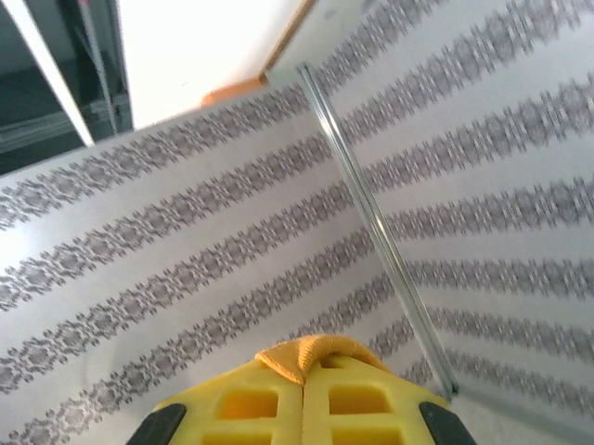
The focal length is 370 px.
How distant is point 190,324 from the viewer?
0.778 metres

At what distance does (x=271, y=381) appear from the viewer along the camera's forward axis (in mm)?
67

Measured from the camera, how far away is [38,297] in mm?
674

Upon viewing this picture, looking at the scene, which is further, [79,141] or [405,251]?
[79,141]

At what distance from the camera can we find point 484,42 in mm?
551

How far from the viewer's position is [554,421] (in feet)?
2.481

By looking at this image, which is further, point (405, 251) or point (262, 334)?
point (405, 251)

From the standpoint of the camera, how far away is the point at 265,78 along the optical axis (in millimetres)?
4037

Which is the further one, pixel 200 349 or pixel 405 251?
pixel 405 251

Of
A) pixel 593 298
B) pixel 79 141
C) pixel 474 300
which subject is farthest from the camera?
pixel 79 141

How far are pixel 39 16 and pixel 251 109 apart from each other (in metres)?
3.122

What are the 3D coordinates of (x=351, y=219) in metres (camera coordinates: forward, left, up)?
(0.949, -0.140, 0.019)

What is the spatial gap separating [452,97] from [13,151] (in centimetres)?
433.3

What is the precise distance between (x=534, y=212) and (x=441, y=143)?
0.205 meters

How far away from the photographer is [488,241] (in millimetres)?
710

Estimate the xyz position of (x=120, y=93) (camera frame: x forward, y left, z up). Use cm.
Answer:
(369.7, 180.8, 136.2)

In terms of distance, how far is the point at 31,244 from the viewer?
26.51 inches

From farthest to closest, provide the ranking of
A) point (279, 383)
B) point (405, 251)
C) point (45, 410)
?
point (405, 251), point (45, 410), point (279, 383)

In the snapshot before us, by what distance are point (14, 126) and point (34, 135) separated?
171 millimetres

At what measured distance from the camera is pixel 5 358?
649 millimetres

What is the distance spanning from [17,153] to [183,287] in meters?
3.925

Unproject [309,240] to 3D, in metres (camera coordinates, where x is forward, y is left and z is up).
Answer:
(0.900, -0.030, -0.035)

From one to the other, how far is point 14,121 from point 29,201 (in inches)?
143.86
